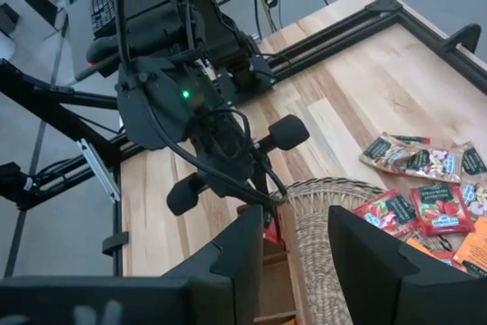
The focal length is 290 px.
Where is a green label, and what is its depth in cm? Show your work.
Location: (472, 162)
Endpoints: (465, 152), (478, 173)
Apparent size = sqrt((478 - 465)^2 + (173 - 152)^2) = 25 px
True size: about 3.8 cm
Distance = focal length * true size / apparent size = 290 * 3.8 / 25 = 44.1 cm
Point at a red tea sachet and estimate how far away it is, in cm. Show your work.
Location: (444, 218)
Endpoints: (437, 184), (446, 233)
Apparent size = sqrt((446 - 437)^2 + (233 - 184)^2) = 50 px
True size: about 7.4 cm
Distance = focal length * true size / apparent size = 290 * 7.4 / 50 = 42.9 cm
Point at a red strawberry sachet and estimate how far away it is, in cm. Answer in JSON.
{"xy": [388, 212], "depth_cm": 43.8}
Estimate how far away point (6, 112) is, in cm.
301.8
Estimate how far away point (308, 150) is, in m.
0.55
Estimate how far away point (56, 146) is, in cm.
245.2
